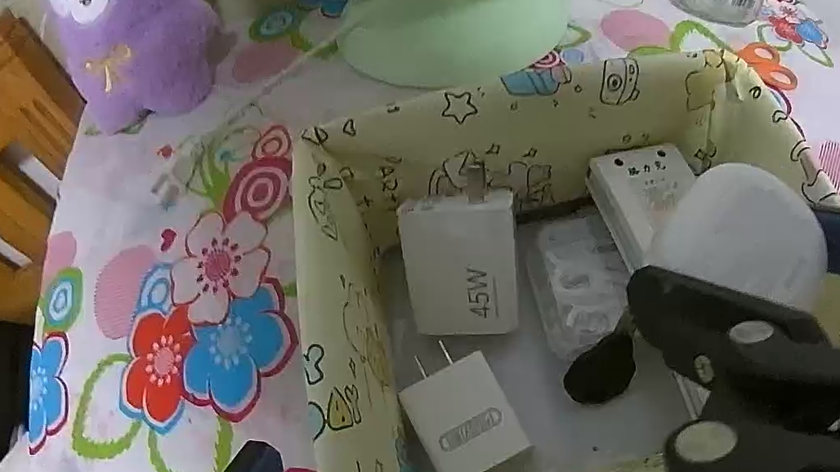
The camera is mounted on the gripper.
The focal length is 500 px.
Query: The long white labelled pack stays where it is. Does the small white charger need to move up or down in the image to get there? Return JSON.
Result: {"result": "up"}
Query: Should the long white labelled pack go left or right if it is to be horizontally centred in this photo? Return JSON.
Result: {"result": "left"}
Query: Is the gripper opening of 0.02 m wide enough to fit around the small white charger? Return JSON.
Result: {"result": false}
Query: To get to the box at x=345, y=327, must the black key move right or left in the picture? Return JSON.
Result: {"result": "left"}
